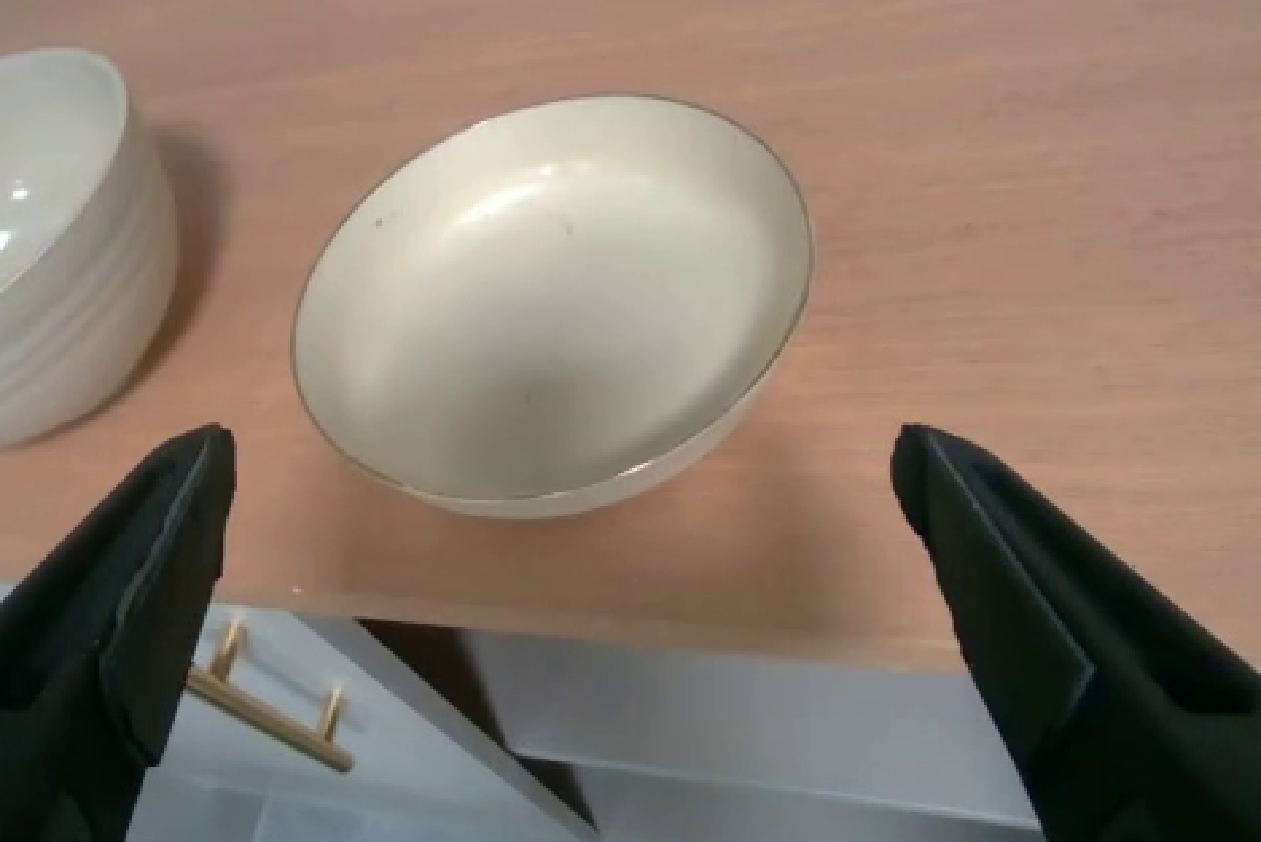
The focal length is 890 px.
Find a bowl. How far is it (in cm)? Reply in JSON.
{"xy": [552, 305], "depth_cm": 28.1}
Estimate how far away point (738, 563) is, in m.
0.214
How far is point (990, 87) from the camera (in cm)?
29.4
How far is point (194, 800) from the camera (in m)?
0.920
